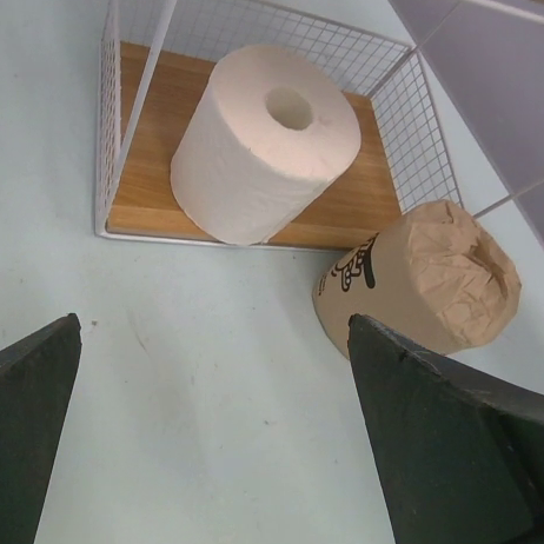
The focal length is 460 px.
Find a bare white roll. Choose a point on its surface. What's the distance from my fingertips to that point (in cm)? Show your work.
Where the fingertips would meet: pixel (212, 328), depth: about 14.9 cm
Bare white roll: pixel (273, 134), depth: about 29.3 cm
Forward = object depth - fingertip depth = 29.3 - 14.9 = 14.4 cm
Right of the fingertips: about 3.7 cm
Down from the fingertips: about -10.6 cm
Distance = sqrt(forward^2 + right^2 + down^2) = sqrt(14.4^2 + 3.7^2 + (-10.6)^2) = 18.3 cm
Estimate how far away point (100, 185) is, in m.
0.348
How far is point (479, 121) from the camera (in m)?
0.645
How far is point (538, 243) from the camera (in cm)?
55.1
